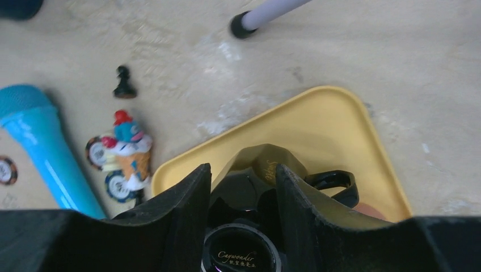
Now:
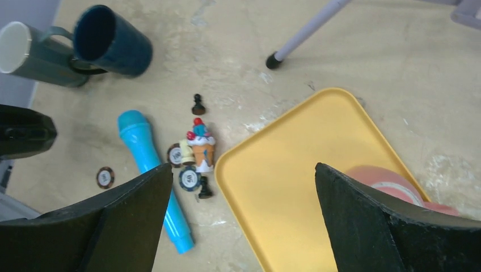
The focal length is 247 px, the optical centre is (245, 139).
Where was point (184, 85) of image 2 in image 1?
[103, 47]
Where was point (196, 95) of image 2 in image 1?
[121, 68]
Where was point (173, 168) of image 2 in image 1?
[96, 172]
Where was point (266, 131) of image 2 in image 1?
[227, 138]
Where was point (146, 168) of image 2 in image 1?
[50, 176]
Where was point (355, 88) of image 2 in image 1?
[364, 88]
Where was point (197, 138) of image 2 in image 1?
[119, 146]
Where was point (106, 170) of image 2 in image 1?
[3, 161]
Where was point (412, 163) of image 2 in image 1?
[420, 205]
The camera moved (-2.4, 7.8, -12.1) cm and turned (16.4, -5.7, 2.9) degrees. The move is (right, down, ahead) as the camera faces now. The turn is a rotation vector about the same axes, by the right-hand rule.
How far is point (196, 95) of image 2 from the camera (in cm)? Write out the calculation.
Match in image 1: (121, 68)
Lens distortion: small
With the camera's turn undone = (121, 68) rotated by (-16.4, 5.7, -2.9) degrees = (153, 147)
Disparity in y = 147 - 95 = 52 px
Pixels from centre = 147 - 139 = 8 px
Depth = (focal length * move down - pixels from centre * move ahead) / disparity = (247 * 7.8 - 8 * (-12.1)) / 52 = (1926.6 - (-96.8)) / 52 = 2023.4 / 52 = 38.9 cm
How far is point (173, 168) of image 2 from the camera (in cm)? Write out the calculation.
Match in image 1: (96, 172)
Lens distortion: small
With the camera's turn undone = (96, 172) rotated by (-16.4, 5.7, -2.9) degrees = (120, 252)
Disparity in y = 252 - 168 = 84 px
Pixels from centre = 252 - 139 = 113 px
Depth = (focal length * move down - pixels from centre * move ahead) / disparity = (247 * 7.8 - 113 * (-12.1)) / 84 = (1926.6 - (-1367.3)) / 84 = 3293.9 / 84 = 39.2 cm
